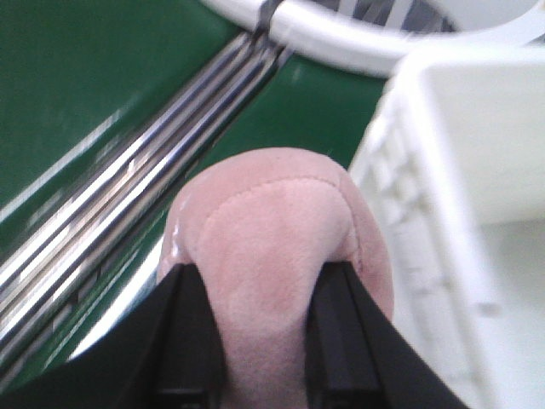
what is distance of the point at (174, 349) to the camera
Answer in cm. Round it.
Somewhere near 8 cm.
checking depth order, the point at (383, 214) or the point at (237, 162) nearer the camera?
The point at (237, 162), I think.
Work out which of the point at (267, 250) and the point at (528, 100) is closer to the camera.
The point at (267, 250) is nearer the lens.
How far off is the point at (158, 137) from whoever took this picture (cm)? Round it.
Depth: 48 cm.
